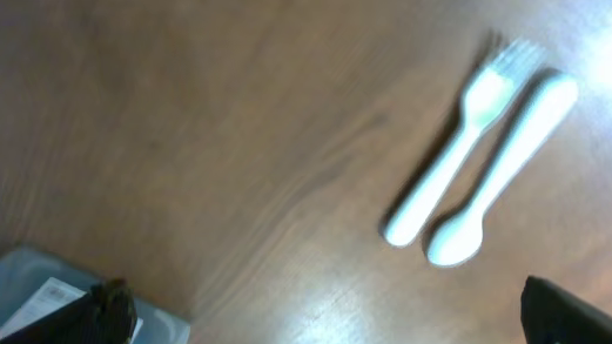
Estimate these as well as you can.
<question>ok so the spot at pixel x=458, y=301 and the spot at pixel x=471, y=115, which one is further away from the camera in this shot</question>
<answer>The spot at pixel x=458, y=301</answer>
<question>What's the length of the vector from the spot at pixel x=127, y=331 to the spot at pixel x=471, y=115? [cm]</question>
<answer>20.9 cm</answer>
<question>Check whether the spot at pixel x=341, y=342 lies at a greater depth than the spot at pixel x=571, y=35.</question>
<answer>Yep</answer>
<question>Not the pixel distance, the real one: how far is the spot at pixel x=458, y=301 from the spot at pixel x=341, y=342? [cm]</question>
<answer>11.3 cm</answer>
<question>How far is the spot at pixel x=54, y=189 from where the picture was taken? [cm]</question>
<answer>29.8 cm</answer>
<question>Say how far the spot at pixel x=571, y=35 is from the spot at pixel x=249, y=143. [cm]</question>
<answer>20.4 cm</answer>
